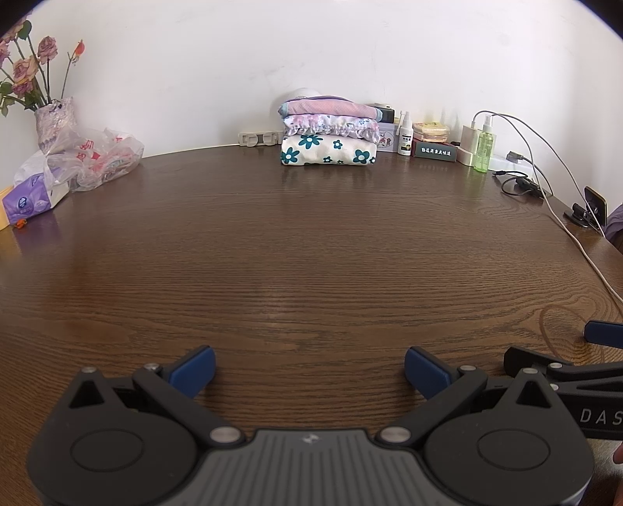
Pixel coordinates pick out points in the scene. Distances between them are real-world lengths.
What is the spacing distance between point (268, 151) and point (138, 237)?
358mm

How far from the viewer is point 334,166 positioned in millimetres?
454

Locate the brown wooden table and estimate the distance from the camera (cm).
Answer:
(304, 241), 26.8 cm

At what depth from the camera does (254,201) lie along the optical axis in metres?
0.340

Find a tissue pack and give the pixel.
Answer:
(29, 199)

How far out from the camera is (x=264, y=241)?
0.877 ft

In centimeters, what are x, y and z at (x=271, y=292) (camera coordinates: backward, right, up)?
(-21.1, -3.0, -0.8)

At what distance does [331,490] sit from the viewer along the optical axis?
1.65 inches

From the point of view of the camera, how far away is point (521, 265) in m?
0.243

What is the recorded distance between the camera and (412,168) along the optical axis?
474mm

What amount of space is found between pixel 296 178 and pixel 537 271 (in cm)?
33.9

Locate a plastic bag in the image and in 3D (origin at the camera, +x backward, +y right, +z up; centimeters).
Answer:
[97,160], at (-45.8, -46.2, 26.1)

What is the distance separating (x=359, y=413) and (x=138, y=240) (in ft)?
0.911

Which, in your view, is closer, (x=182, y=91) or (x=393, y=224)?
(x=393, y=224)

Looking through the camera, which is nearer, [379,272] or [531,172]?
[379,272]

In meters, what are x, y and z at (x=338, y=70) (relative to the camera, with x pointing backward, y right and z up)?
(-0.525, 0.060, 0.473)

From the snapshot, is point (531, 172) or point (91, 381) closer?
point (91, 381)

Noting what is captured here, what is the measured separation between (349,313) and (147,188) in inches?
15.73

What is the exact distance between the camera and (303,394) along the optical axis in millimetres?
147

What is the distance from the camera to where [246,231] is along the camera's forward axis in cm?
28.3
